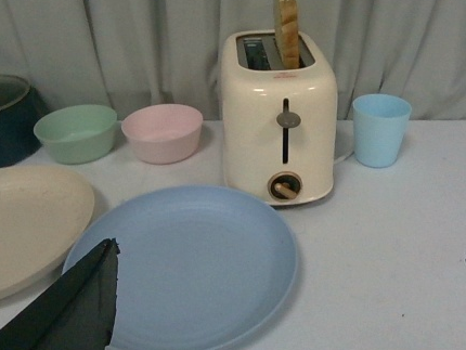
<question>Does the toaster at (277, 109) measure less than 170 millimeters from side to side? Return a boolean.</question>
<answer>true</answer>
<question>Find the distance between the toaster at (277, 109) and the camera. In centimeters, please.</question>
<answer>In this image, the depth of the toaster at (277, 109) is roughly 44.7 centimeters.</answer>
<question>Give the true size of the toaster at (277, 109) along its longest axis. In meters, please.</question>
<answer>From one end to the other, the toaster at (277, 109) is roughly 0.188 meters.</answer>
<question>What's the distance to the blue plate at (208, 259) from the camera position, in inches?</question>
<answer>In this image, the depth of the blue plate at (208, 259) is roughly 17.5 inches.</answer>
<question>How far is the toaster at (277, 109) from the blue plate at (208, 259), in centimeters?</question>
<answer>The real-world distance between the toaster at (277, 109) and the blue plate at (208, 259) is approximately 17.0 centimeters.</answer>
